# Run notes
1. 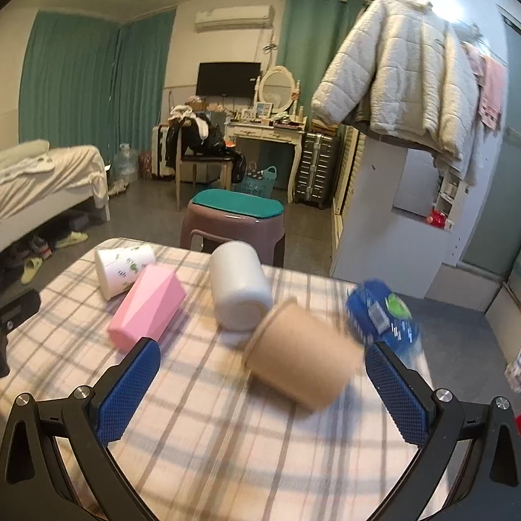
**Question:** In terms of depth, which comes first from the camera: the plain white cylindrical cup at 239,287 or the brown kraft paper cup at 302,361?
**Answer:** the brown kraft paper cup

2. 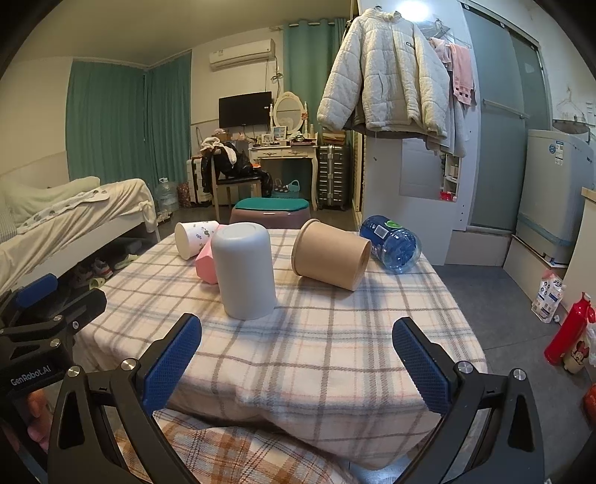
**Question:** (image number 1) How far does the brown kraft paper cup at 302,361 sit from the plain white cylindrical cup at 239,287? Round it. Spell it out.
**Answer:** eleven centimetres

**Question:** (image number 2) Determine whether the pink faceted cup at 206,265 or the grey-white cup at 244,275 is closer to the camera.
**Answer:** the grey-white cup

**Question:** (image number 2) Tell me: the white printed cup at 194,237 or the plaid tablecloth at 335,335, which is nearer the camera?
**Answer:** the plaid tablecloth

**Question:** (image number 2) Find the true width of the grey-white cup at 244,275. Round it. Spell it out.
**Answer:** seven centimetres

